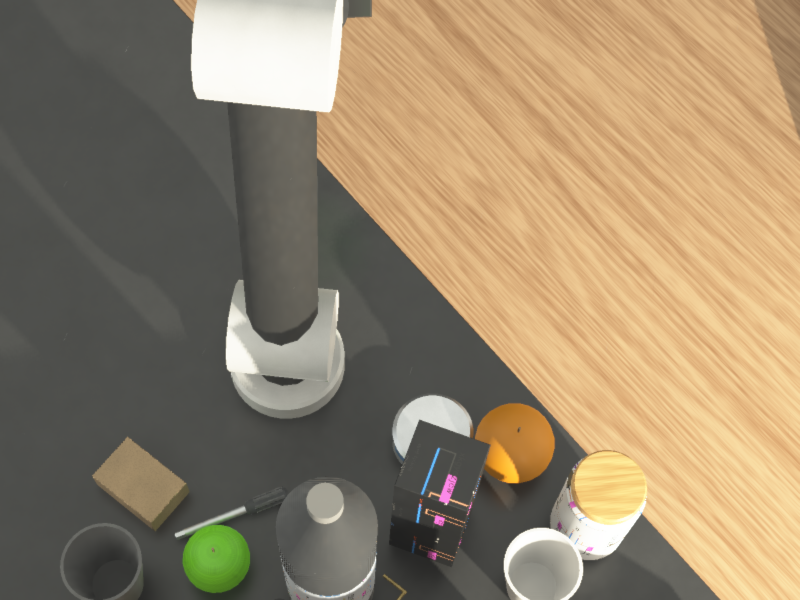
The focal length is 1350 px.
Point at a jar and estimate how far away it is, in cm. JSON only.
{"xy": [600, 502], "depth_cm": 127.4}
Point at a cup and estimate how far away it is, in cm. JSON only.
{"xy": [103, 564], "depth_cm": 137.7}
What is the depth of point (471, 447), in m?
1.221
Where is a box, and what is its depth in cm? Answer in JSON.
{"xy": [141, 483], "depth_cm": 138.3}
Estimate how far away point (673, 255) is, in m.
2.227
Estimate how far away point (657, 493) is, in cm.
205.9
